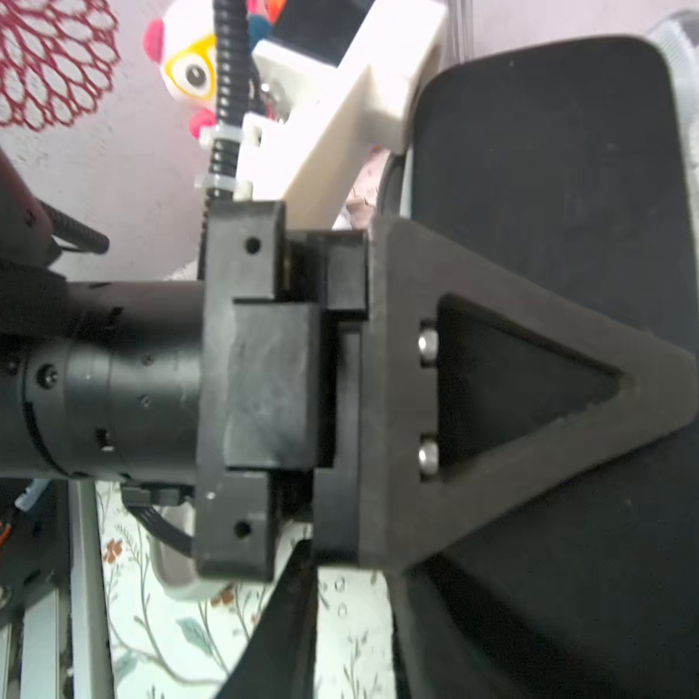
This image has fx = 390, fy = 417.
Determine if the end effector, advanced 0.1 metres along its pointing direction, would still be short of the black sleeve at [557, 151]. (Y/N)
N.
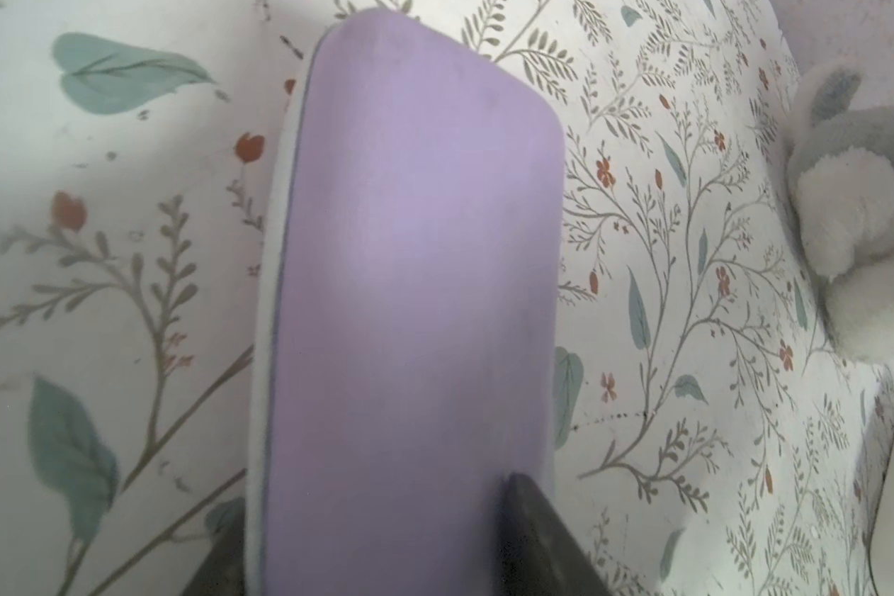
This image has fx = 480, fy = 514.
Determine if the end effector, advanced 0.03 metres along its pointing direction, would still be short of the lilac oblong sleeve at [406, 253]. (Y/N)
N.
